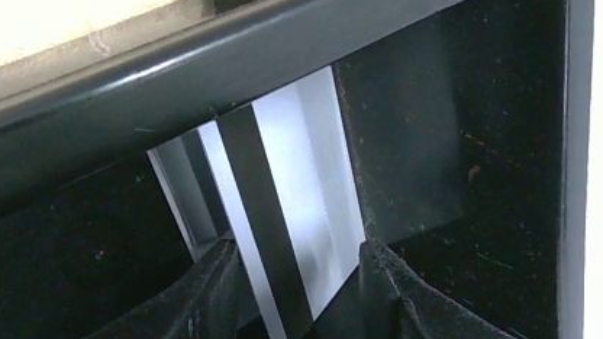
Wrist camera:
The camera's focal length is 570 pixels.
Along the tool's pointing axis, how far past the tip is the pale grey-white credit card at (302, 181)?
Roughly 2.5 cm.
